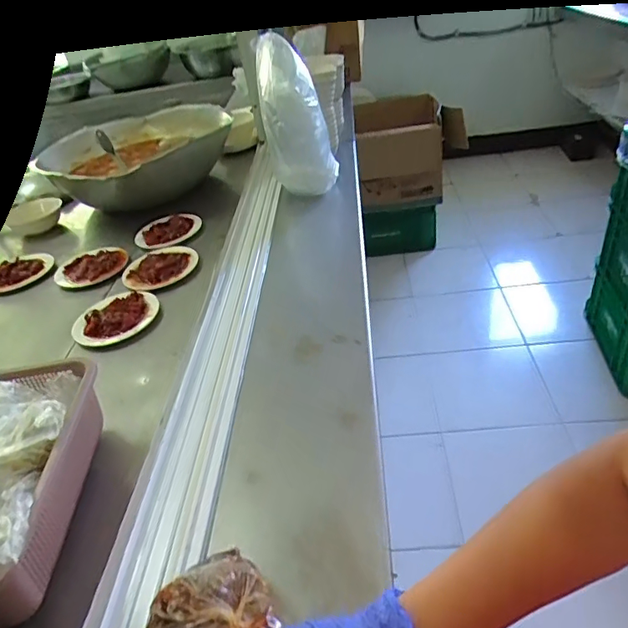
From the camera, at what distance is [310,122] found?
997 millimetres

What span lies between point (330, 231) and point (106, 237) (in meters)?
0.566

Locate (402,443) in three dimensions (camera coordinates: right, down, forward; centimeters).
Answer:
(30.7, 45.0, 174.7)

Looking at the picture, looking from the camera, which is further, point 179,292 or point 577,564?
point 179,292

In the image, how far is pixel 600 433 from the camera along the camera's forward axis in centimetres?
170.7

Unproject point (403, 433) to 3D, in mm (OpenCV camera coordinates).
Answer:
(313, 418, 1746)

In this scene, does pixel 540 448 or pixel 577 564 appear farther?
pixel 540 448

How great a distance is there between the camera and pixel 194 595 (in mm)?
426

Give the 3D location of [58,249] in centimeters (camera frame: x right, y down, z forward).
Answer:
(-64.2, -16.3, 126.1)

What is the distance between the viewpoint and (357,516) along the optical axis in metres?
0.514

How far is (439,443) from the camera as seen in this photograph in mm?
1728

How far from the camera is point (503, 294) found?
2378 millimetres

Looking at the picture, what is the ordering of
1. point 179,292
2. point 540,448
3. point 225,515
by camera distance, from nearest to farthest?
point 225,515
point 179,292
point 540,448

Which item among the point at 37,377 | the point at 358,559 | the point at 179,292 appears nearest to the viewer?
the point at 358,559

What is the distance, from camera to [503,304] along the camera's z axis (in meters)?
2.390

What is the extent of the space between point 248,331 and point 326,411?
0.181 m

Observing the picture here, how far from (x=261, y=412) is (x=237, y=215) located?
0.581m

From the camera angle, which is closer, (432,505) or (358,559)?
(358,559)

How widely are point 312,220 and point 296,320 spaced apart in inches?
18.65

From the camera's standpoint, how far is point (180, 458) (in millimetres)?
586

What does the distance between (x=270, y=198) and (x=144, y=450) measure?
0.699 meters

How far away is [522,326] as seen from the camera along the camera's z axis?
243.6 cm

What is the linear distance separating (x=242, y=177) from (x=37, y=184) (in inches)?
24.29
